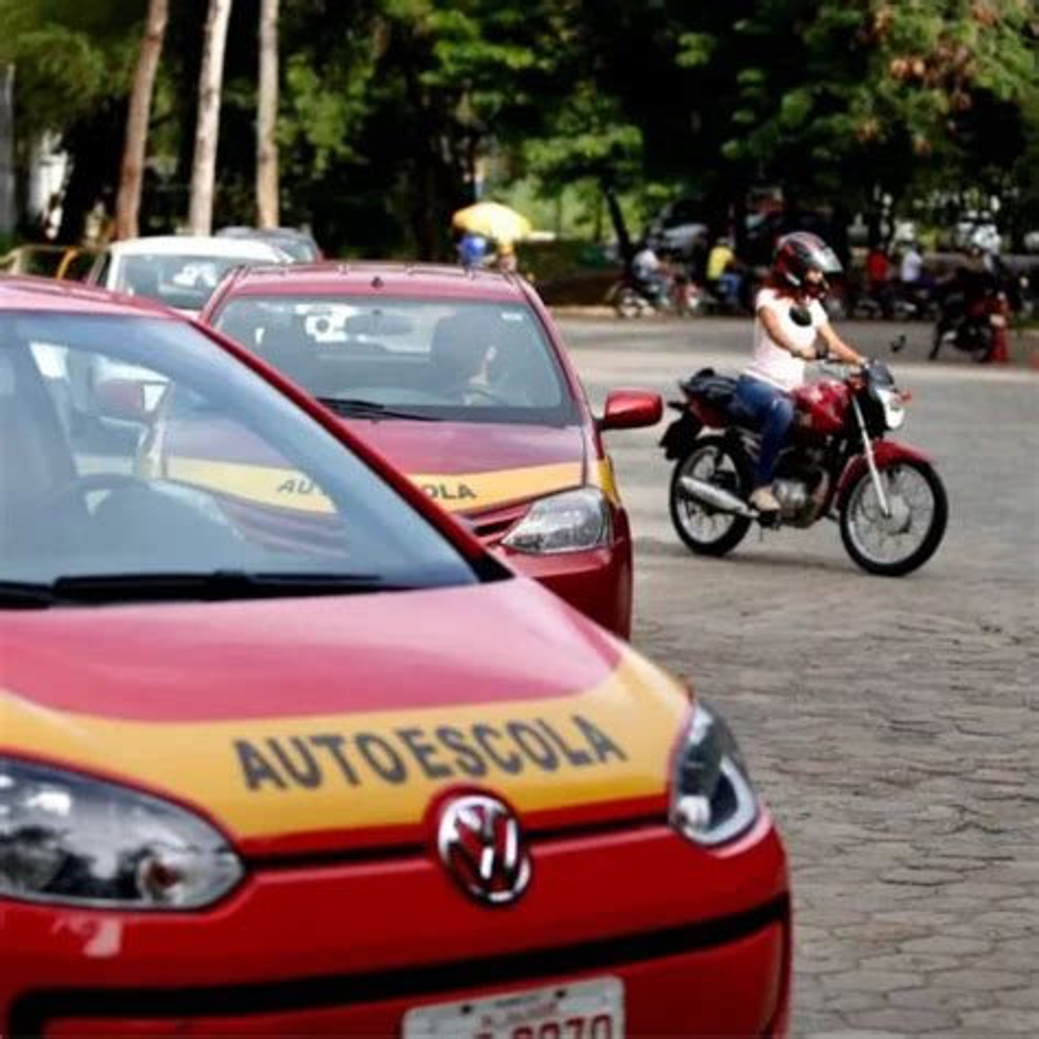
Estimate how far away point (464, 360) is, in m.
12.57
